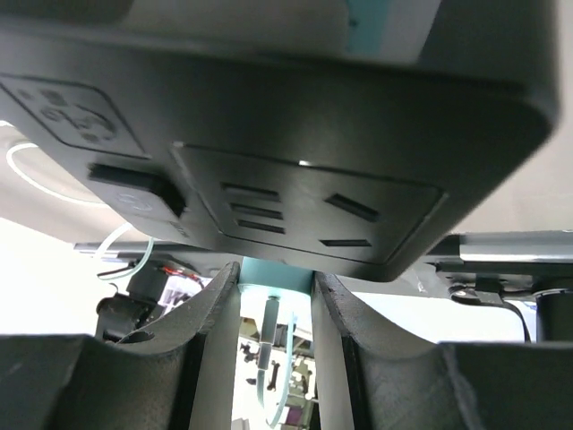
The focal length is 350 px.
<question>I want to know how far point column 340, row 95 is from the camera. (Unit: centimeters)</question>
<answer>3.0 cm</answer>
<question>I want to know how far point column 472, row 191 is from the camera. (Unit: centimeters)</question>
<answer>3.7 cm</answer>
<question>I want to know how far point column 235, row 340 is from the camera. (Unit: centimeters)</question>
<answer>10.8 cm</answer>
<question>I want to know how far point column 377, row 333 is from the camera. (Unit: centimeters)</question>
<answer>7.5 cm</answer>
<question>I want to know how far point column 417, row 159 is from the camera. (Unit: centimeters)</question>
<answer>3.5 cm</answer>
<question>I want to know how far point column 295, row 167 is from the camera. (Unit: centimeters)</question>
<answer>3.9 cm</answer>
